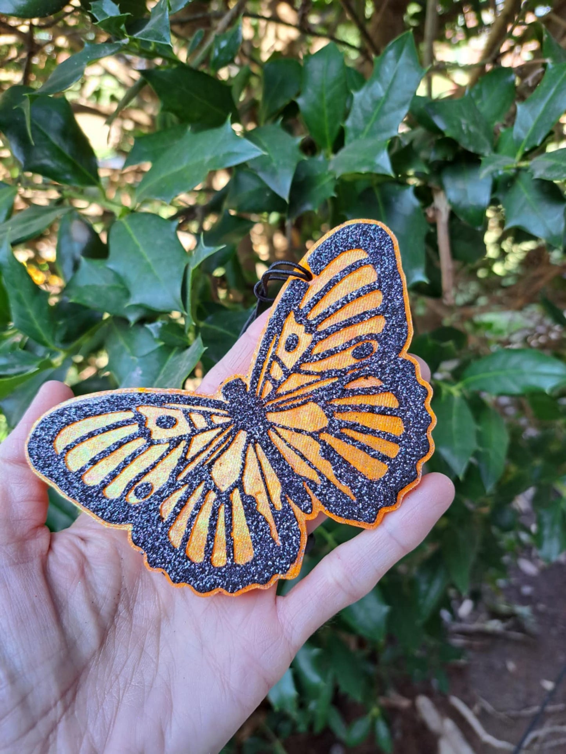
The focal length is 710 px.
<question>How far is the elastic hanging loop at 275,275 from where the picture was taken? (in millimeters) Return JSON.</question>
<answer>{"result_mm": 199}</answer>
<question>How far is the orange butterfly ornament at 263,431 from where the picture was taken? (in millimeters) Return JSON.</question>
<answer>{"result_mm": 185}</answer>
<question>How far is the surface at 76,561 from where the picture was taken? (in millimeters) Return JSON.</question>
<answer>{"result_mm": 193}</answer>
